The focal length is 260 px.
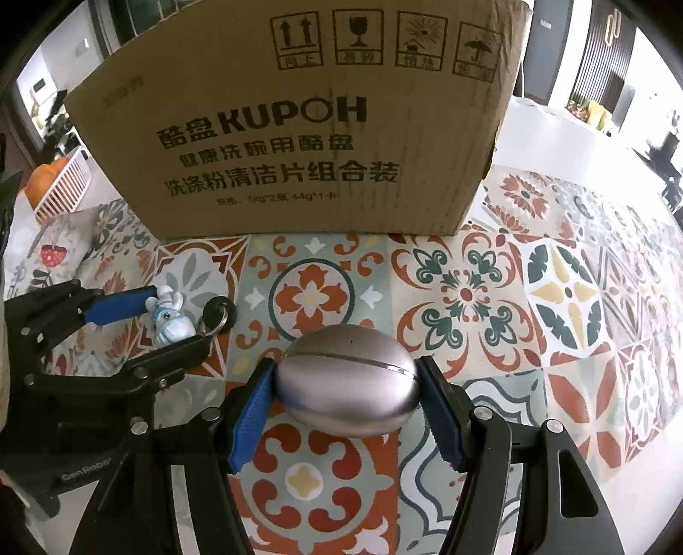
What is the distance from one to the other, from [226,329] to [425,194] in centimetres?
13.6

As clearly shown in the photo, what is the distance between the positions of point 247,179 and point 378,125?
7.4cm

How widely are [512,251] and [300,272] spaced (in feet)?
0.485

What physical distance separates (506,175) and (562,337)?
0.160m

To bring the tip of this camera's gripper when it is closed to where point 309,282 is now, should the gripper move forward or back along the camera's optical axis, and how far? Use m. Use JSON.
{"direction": "forward", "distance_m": 0.026}

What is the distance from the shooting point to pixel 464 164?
0.108 meters

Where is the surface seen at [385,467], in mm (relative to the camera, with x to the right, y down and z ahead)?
(19, 84, 108)

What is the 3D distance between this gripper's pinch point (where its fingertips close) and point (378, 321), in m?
0.030

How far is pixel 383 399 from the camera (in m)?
0.094

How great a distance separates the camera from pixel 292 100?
8.5 centimetres

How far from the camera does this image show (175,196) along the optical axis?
13.4 cm

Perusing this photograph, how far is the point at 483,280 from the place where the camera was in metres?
0.150

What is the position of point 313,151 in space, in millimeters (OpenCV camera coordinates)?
(-15, -67, 110)

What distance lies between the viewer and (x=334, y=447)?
0.372 feet

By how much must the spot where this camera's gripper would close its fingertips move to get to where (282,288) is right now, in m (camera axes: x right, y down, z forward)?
(-0.038, -0.040, 0.025)

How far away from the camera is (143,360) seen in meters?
0.091

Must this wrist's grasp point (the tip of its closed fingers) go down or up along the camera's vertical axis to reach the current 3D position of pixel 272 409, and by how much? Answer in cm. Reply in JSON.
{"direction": "down", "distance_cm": 2.3}

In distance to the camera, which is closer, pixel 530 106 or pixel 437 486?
pixel 437 486

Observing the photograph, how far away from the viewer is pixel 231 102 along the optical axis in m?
0.083

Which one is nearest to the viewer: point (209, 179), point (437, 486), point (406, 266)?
point (437, 486)

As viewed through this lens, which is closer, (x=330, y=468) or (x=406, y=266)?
(x=330, y=468)

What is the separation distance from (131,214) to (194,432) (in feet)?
0.876

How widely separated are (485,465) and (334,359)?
0.224ft

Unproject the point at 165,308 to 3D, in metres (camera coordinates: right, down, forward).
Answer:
(-0.105, 0.008, 0.127)

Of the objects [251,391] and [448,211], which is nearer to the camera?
[251,391]

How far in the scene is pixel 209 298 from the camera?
0.154 meters

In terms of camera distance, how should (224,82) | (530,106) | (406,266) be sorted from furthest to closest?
(530,106), (406,266), (224,82)
